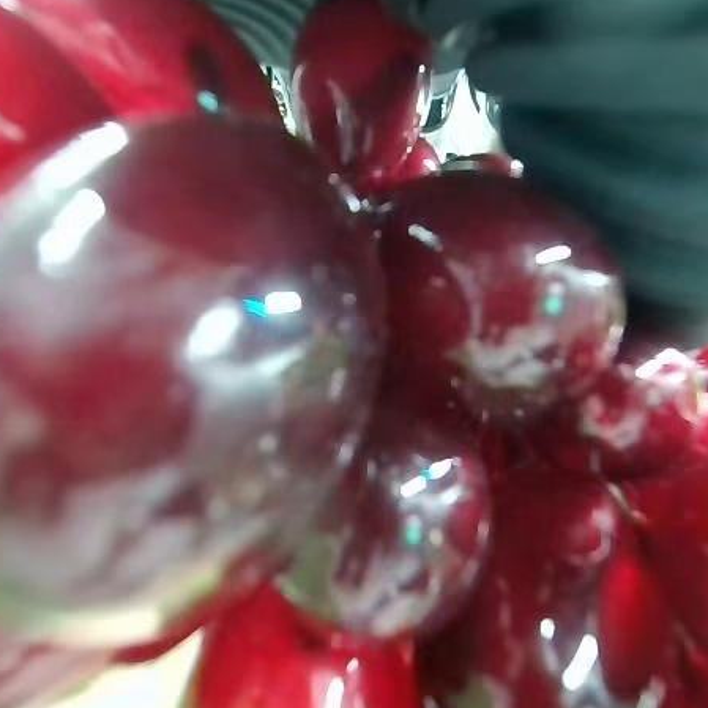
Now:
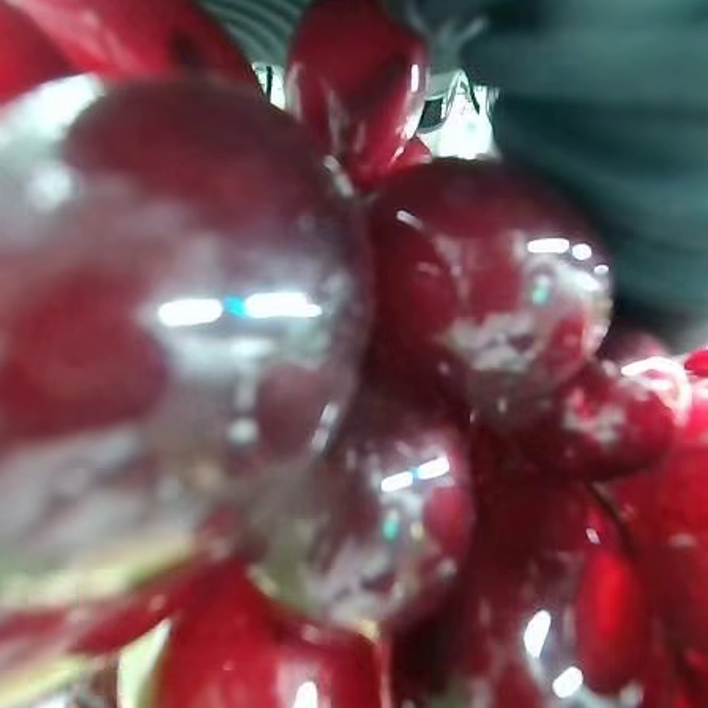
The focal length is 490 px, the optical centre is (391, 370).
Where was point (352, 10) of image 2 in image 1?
on the gripper
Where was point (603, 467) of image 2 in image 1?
on the gripper
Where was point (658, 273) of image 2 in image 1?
on the gripper
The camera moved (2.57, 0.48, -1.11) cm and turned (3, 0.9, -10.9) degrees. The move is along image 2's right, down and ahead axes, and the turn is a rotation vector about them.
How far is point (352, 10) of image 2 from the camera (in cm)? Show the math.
Match in image 1: it moves with the camera, so can't triangulate
Depth by eye ≈ 6.8 cm
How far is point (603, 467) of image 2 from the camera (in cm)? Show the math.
Match in image 1: it moves with the camera, so can't triangulate
Depth by eye ≈ 6.5 cm
